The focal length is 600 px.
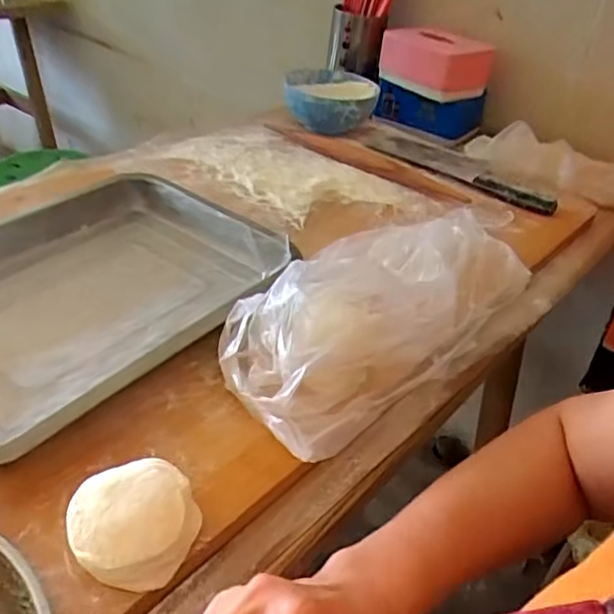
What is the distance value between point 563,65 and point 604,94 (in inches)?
5.08

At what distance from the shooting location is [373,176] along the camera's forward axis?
2.561ft

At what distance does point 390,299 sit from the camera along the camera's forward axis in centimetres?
48.7

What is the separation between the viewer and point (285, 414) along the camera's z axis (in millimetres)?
432

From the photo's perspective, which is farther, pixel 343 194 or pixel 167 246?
pixel 343 194

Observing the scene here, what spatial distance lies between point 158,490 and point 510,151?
66.5 cm

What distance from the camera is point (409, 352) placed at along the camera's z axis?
495 millimetres

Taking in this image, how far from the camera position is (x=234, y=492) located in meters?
0.396

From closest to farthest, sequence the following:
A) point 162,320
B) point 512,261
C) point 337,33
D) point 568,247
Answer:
point 162,320, point 512,261, point 568,247, point 337,33

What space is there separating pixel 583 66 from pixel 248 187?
51.1cm

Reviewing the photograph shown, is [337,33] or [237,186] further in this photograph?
[337,33]

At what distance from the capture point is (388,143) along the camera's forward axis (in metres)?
0.887

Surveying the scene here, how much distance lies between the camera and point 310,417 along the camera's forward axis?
0.440m

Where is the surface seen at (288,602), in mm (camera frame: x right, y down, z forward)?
(-8, 128, 258)

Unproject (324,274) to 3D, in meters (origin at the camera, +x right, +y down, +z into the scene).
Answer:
(0.014, -0.026, 0.481)

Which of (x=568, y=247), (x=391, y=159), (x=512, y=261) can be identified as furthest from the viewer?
(x=391, y=159)

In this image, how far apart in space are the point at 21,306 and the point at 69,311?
41 millimetres

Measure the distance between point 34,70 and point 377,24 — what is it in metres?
1.171

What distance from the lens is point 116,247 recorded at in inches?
23.93

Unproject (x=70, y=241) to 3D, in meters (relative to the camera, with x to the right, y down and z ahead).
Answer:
(-0.237, -0.065, 0.599)

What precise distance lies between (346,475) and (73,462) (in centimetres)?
19.1

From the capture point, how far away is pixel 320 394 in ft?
1.512

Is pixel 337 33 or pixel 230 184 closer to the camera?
pixel 230 184
